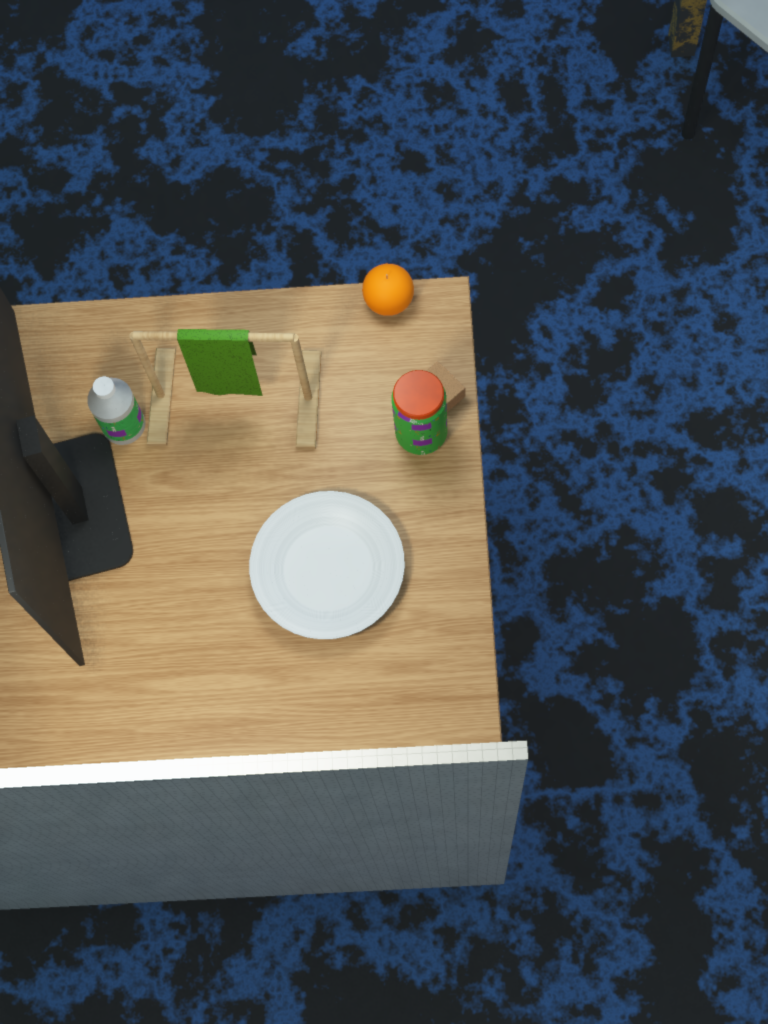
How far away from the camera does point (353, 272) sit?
3.221 m

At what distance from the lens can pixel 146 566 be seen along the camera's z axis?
2.276 m

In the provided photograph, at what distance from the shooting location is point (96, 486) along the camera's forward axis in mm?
2312

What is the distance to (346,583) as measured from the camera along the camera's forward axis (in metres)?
2.247

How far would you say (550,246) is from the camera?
3.218m

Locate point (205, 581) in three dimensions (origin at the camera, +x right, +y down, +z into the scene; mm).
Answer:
(-262, 102, 2263)

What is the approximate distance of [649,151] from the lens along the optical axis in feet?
10.770

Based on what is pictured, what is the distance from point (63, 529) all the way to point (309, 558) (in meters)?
0.370

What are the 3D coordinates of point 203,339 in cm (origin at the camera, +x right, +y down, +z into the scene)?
(-25.2, -24.0, 215.0)

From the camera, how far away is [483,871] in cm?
259.1

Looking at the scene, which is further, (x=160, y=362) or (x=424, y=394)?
(x=160, y=362)

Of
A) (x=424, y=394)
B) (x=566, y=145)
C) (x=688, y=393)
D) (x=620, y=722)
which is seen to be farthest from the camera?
(x=566, y=145)

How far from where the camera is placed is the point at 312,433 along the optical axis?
232.1cm

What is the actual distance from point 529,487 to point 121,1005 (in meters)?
1.230

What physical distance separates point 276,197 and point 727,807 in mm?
1557

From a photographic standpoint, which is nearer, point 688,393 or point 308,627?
point 308,627

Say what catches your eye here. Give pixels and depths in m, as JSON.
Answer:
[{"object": "plate", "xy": [326, 565], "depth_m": 2.258}, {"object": "monitor", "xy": [31, 507], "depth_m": 2.011}]

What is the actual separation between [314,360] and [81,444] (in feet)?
1.233
